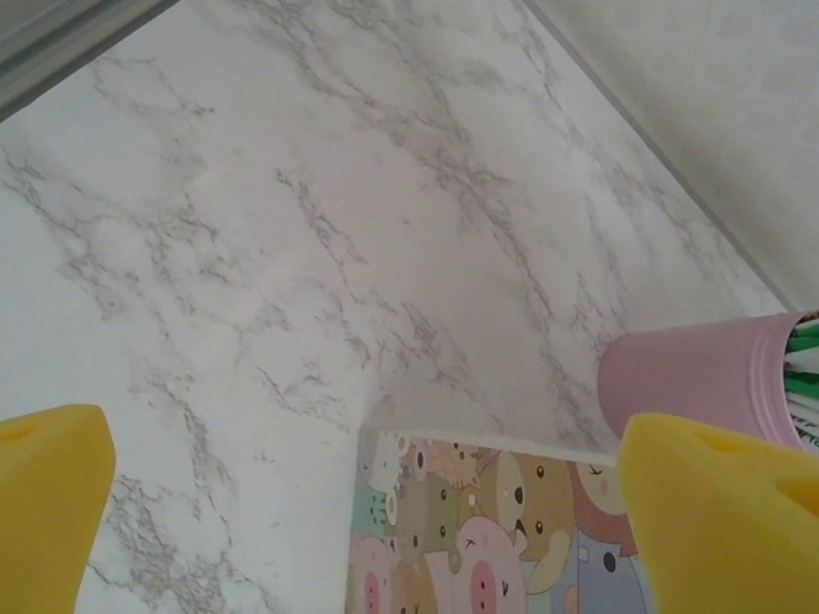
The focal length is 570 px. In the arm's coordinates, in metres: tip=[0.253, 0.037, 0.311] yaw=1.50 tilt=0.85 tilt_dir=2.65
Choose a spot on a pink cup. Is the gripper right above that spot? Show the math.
Pink cup: at (716, 373)
Going straight down, the gripper lands at: (170, 414)
Gap right in the picture: about 0.364 m
Gap up in the picture: about 0.032 m
Picture right, in the arm's axes = (cos(yaw), sin(yaw)) = (cos(1.50), sin(1.50)) = (0.071, 0.997)
Picture up, in the arm's axes = (-sin(yaw), cos(yaw)) = (-0.997, 0.071)
Move = gap right * picture right + gap up * picture up = 0.364 * (0.071, 0.997) + 0.032 * (-0.997, 0.071) = (-0.006, 0.365) m
New position = tip + move = (0.253, 0.037) + (-0.006, 0.365) = (0.247, 0.402) m
Length of the move = sqrt((-0.006)^2 + 0.365^2) = 0.365 m
Lined up (within 0.02 m)? 0.365 >= 0.02, so no
